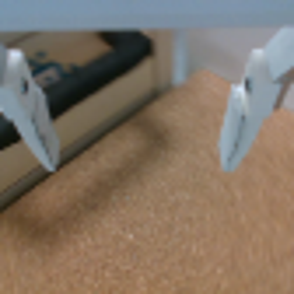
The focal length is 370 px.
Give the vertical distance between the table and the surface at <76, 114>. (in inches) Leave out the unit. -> 2.0
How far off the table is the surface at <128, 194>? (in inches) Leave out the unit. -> 0.0
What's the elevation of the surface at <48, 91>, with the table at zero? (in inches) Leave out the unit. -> 6.2
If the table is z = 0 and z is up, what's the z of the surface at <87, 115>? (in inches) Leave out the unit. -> 1.5
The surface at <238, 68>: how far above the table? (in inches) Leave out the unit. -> 1.0
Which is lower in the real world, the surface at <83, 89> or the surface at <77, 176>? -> surface at <77, 176>
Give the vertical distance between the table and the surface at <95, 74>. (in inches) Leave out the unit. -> 6.1
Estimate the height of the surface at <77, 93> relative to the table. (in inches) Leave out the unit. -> 5.8
